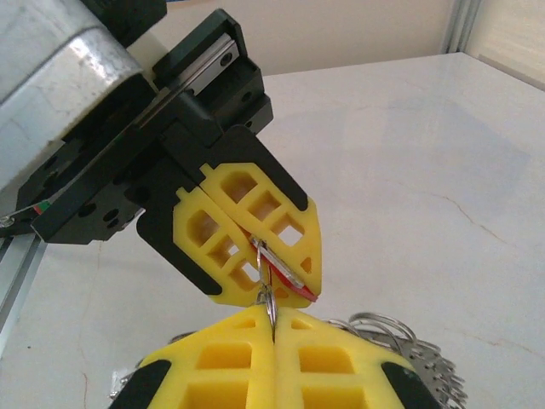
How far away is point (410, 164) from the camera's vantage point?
1.299 feet

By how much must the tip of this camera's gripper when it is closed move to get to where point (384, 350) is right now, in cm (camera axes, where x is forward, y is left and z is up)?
(-2.6, -2.2, 0.4)

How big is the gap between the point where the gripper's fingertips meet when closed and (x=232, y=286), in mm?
31

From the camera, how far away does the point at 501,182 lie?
36.3 centimetres

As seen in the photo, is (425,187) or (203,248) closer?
(203,248)

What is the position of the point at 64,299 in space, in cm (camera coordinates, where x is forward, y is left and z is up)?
(27.7, 17.2, -7.9)

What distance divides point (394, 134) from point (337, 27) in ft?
1.104

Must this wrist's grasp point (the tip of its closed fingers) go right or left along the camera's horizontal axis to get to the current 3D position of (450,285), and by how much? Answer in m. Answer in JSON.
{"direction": "right", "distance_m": 0.144}

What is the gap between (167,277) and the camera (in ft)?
0.950

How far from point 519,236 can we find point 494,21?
544 millimetres

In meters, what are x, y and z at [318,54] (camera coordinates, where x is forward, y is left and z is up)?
(0.688, -0.097, 0.310)

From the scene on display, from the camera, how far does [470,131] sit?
0.446 metres

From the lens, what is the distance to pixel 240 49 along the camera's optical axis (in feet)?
0.417

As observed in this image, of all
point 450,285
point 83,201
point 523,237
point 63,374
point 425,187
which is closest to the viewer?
point 83,201

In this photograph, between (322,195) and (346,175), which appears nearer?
(322,195)

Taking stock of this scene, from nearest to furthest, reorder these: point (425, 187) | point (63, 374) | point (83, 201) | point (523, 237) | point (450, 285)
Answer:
point (83, 201) < point (63, 374) < point (450, 285) < point (523, 237) < point (425, 187)

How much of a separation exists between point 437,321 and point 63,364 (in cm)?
27.3

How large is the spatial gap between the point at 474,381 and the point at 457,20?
73.8 centimetres

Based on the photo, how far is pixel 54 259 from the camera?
1.019ft

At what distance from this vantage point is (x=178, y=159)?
0.367ft

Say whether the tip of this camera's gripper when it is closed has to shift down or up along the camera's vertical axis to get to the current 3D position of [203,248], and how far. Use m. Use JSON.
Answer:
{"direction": "up", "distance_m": 0.018}

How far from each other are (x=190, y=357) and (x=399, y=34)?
2.611ft

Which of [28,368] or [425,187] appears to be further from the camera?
[425,187]

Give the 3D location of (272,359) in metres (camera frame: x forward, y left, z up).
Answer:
(0.065, 0.000, -0.030)

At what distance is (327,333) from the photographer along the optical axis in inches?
2.94

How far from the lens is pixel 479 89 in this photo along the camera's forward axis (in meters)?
0.543

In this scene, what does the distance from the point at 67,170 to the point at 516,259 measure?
1.095ft
